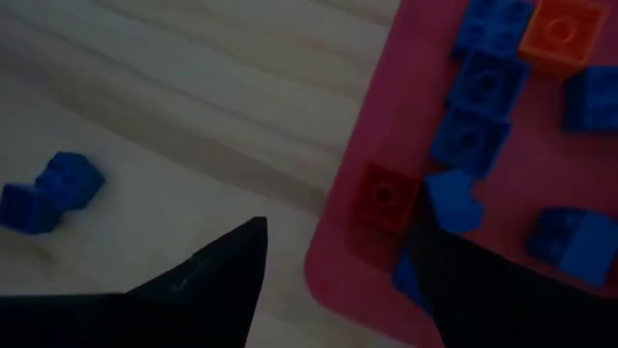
(1) which way should the small blue four-stud plastic brick at x=591, y=87 move sideways to be horizontally centered in the image? one word please.
Solution: left
(2) Considering only the image, should the red tray at x=556, y=167 be slid left or right to align with the gripper?
Solution: left
(3) The red tray at x=556, y=167 is the goal: which vertical direction on screen gets the small blue four-stud plastic brick at x=591, y=87 there?
Solution: down
